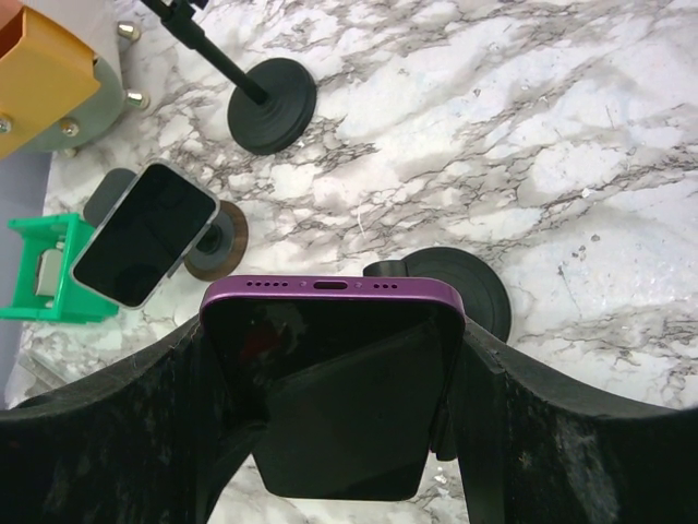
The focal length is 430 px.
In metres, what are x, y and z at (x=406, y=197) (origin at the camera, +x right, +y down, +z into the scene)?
(0.050, -0.063, 0.398)

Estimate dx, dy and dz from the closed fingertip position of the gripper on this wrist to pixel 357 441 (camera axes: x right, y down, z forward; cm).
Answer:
(0.8, 4.4, 0.4)

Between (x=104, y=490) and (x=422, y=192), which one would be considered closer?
(x=104, y=490)

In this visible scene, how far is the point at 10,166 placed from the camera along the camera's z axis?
659 millimetres

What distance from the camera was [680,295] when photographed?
297 millimetres

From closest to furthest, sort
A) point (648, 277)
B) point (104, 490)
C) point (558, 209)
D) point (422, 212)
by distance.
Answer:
point (104, 490), point (648, 277), point (558, 209), point (422, 212)

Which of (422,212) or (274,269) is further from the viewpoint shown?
(274,269)

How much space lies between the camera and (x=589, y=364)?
1.024ft

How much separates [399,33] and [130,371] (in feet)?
1.448

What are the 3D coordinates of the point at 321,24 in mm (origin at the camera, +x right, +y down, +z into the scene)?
(-35, -272, 480)

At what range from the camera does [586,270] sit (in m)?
0.324

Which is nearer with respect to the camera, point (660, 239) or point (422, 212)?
point (660, 239)

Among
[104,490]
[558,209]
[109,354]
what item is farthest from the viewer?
[109,354]

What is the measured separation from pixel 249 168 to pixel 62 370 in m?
0.371

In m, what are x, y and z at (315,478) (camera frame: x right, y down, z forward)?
(-0.015, 0.085, 0.169)

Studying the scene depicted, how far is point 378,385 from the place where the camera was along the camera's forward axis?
0.441 ft

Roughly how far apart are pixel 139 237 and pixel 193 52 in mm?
304

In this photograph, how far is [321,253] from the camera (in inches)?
16.73

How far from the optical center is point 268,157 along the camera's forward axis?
47.6 cm

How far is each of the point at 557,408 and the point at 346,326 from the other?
6.4 cm

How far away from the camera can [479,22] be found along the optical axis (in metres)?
0.399

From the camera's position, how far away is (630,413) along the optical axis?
6.1cm

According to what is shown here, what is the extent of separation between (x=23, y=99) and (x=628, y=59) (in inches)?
23.19

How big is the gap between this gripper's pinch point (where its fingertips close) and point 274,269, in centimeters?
30.6

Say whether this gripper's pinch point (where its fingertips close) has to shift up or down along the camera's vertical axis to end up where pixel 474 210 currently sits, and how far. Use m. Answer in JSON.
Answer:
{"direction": "up", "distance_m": 0.067}

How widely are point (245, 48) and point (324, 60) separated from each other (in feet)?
0.403

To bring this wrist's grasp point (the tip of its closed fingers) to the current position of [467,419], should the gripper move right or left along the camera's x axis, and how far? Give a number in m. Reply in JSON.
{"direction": "right", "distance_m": 0.036}
